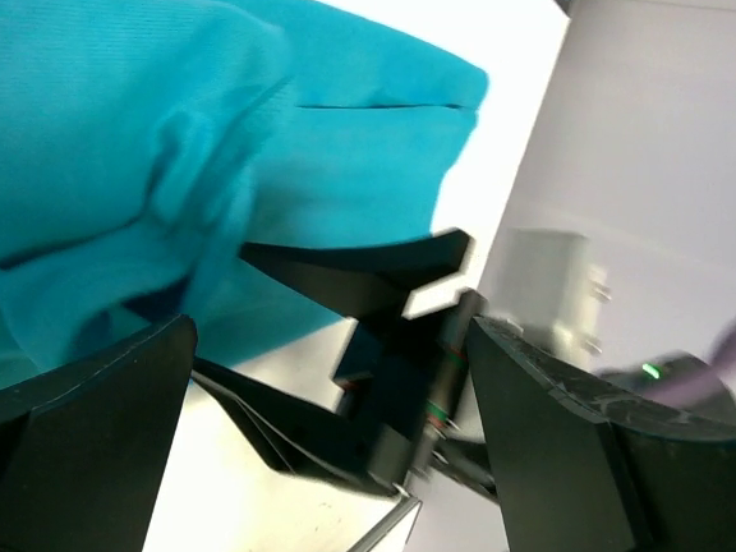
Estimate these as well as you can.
Euclidean distance the surface at column 130, row 130 to the surface at column 408, row 395 (centimeters)	14.6
Euclidean distance the surface at column 122, row 391 to the surface at column 663, row 518 (centimeters)	9.7
Euclidean distance the surface at column 666, row 74 to the surface at column 110, row 7 (centimeters)	58.4
the surface at column 663, row 518 depth (centimeters)	6.1
depth to the surface at column 110, row 7 (centimeters)	15.4
the surface at column 60, row 38 depth (centimeters)	14.7
